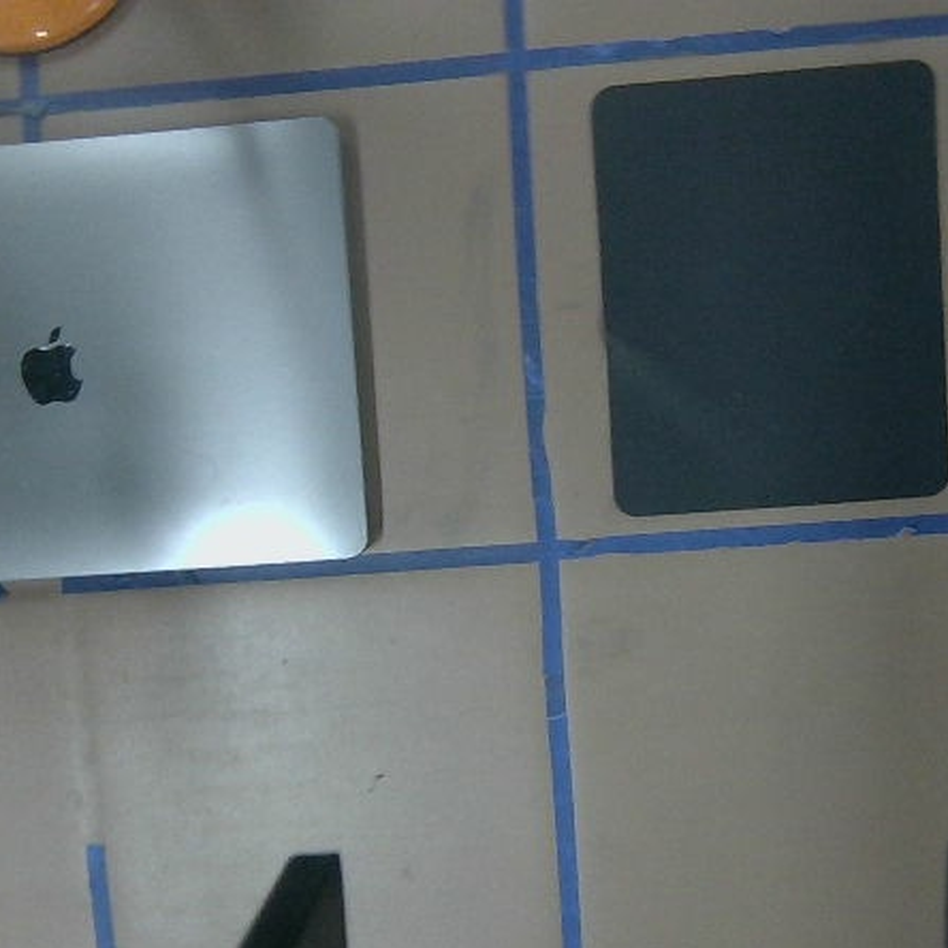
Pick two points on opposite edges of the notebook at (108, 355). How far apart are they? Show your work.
Physical span ≈ 21.6 cm
Opposite edges: (94, 139), (124, 574)
Span in pixels = √((124 - 94)² + (574 - 139)²) = 436 px
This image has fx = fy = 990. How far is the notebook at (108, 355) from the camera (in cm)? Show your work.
Depth = focal length · physical span / span in pixels = 990 · 21.6 / 436 = 49.0 cm
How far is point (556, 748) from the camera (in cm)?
50.6
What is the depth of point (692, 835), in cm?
50.6
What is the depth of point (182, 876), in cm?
51.9
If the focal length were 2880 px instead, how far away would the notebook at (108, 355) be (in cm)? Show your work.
Depth = focal length · physical span / span in pixels = 2880 · 21.6 / 436 = 142.7 cm
